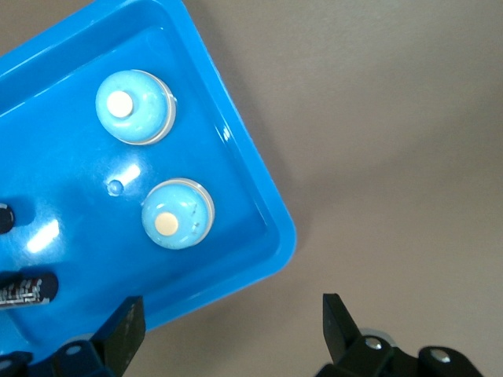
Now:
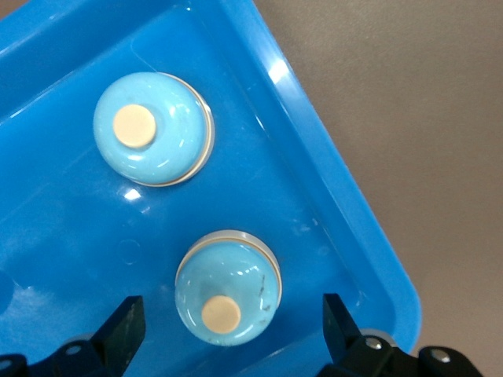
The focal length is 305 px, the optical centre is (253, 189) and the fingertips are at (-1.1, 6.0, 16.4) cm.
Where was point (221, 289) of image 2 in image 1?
[168, 209]
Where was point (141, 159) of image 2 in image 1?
[124, 125]
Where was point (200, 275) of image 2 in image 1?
[157, 201]
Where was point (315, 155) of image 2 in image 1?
[233, 130]
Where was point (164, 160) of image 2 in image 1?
[138, 127]
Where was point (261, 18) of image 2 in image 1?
[203, 43]
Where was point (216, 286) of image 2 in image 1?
[165, 207]
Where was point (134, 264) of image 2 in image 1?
[117, 196]
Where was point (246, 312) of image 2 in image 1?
[182, 225]
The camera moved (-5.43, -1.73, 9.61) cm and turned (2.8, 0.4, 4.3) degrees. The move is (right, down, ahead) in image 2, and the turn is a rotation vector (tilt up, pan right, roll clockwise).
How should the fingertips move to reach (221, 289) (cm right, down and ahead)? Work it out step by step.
Same point in image 1: (168, 209)
Lens distortion: small
Corrected for the turn = (168, 209) rotated by (-2.8, -0.4, -4.3) degrees = (168, 231)
Parallax in y = 231 - 289 = -58 px
Pixels from centre = 231 - 189 = 42 px
Depth = (focal length · move down - pixels from centre · move ahead) / parallax = (305 · (-1.73) - 42 · 9.61) / (-58) = (-527.65 - 403.62) / (-58) = -931.27 / (-58) = 16.1 cm
Right of the camera = (x - centre x) · depth / focal length = (221 - 253) · 16.1 / 305 = -1.7 cm
Down from the camera = (y - centre y) · depth / focal length = (289 - 189) · 16.1 / 305 = 5.3 cm
From the fingertips = (right, down, depth) - fingertips = (-1.7, 5.3, 16.1) - (-1.1, 6.0, 16.4) = (-0.6, -0.7, -0.3) cm
Between the fingers? yes
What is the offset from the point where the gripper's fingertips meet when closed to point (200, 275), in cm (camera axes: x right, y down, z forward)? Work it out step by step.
Same point in image 1: (157, 201)
Lens distortion: small
Corrected for the turn = (157, 201) rotated by (-2.8, -0.4, -4.3) degrees = (156, 223)
Parallax in y = 223 - 275 = -52 px
Pixels from centre = 223 - 189 = 34 px
Depth = (focal length · move down - pixels from centre · move ahead) / parallax = (305 · (-1.73) - 34 · 9.61) / (-52) = (-527.65 - 326.74) / (-52) = -854.39 / (-52) = 16.4 cm
Right of the camera = (x - centre x) · depth / focal length = (200 - 253) · 16.4 / 305 = -2.8 cm
Down from the camera = (y - centre y) · depth / focal length = (275 - 189) · 16.4 / 305 = 4.6 cm
From the fingertips = (right, down, depth) - fingertips = (-2.8, 4.6, 16.4) - (-1.1, 6.0, 16.4) = (-1.7, -1.4, 0.0) cm
Between the fingers? maybe
